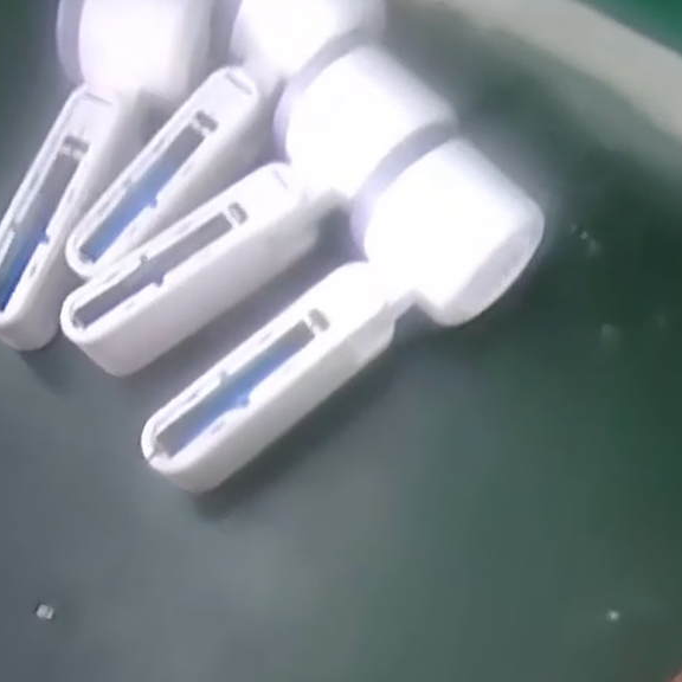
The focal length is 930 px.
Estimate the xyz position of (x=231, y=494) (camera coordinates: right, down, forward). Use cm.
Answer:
(-4.2, 5.9, 35.4)

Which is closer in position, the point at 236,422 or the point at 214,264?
the point at 236,422

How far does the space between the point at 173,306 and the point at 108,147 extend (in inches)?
2.65

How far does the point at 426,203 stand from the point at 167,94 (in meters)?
0.117

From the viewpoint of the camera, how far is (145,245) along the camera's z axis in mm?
351

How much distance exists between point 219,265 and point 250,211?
0.024 m

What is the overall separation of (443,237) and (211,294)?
9.4 centimetres

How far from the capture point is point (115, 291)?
13.58 inches

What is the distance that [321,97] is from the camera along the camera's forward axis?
356 millimetres

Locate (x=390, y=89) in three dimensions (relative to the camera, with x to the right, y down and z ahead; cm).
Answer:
(1.9, -9.4, 35.2)

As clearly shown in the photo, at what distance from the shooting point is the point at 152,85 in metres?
0.373

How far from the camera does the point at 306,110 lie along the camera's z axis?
1.180 ft

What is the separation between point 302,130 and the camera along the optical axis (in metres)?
0.364

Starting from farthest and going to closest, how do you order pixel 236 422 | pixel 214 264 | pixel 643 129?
pixel 643 129 > pixel 214 264 > pixel 236 422

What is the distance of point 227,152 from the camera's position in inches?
14.49

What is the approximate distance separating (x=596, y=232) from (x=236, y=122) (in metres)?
0.151

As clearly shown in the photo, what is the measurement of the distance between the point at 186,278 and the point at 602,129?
0.606ft

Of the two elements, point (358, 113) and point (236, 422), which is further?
point (358, 113)

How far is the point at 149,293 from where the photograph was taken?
0.341 meters

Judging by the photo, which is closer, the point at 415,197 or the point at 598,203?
the point at 415,197

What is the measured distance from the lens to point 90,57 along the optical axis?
0.373 metres

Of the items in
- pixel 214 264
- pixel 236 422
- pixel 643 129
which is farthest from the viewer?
pixel 643 129

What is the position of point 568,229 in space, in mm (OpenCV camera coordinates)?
(94, -46, 380)
